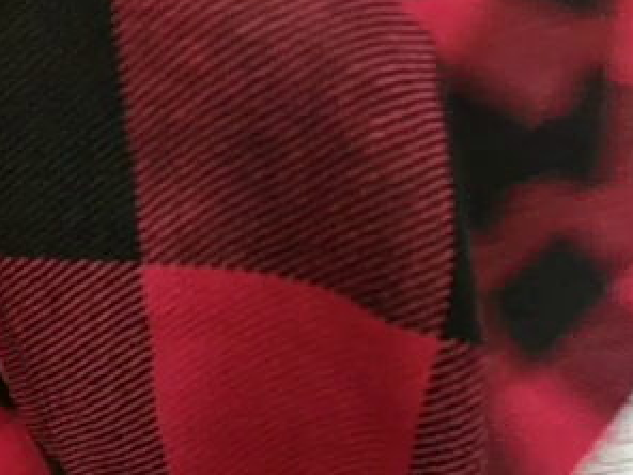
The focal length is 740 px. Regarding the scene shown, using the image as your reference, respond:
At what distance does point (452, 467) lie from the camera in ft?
0.239

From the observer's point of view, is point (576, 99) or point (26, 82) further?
point (576, 99)

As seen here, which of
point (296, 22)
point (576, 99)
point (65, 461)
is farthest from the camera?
point (576, 99)

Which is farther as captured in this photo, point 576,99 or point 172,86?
point 576,99

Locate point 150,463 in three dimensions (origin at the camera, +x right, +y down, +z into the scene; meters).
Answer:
(-0.022, 0.030, 0.093)

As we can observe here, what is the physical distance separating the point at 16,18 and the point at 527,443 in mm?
151

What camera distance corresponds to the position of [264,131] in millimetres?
75

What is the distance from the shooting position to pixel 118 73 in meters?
0.077

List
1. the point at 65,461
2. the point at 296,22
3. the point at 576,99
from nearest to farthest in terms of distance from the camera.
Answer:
the point at 296,22
the point at 65,461
the point at 576,99

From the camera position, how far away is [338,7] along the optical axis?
0.233ft

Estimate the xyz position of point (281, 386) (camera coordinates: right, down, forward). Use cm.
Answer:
(-0.4, 1.7, 8.4)

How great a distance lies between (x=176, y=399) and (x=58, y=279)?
0.067ft

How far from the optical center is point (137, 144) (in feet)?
0.259

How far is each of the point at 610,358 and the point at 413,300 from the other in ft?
0.437

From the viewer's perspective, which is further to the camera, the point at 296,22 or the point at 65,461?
the point at 65,461

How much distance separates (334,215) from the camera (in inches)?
2.95

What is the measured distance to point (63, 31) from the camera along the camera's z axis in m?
0.077

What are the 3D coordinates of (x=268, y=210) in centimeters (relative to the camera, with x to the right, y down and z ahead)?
(-0.5, -0.3, 7.8)

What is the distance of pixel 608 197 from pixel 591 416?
5.9 cm

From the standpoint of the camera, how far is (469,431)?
73 mm

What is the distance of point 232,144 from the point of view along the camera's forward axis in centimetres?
7.7

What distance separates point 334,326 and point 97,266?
0.095ft

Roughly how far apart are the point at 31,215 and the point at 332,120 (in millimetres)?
39
